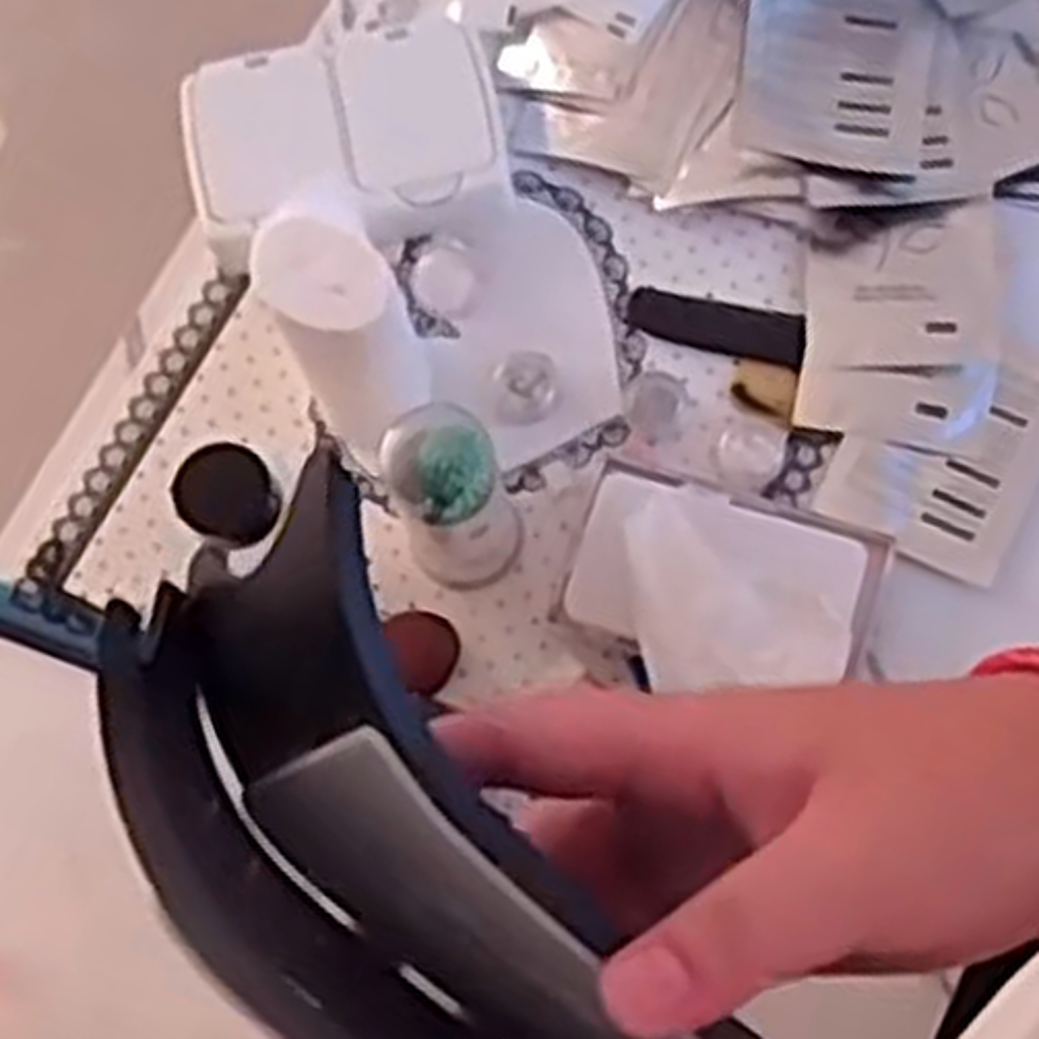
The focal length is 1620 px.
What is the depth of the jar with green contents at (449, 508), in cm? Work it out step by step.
Opposite edges: (416, 411), (478, 590)
True span: about 7.6 cm
Apparent span = sqrt((478 - 416)^2 + (590 - 411)^2) = 189 px
Depth = focal length * true span / apparent span = 1620 * 7.6 / 189 = 65.1 cm
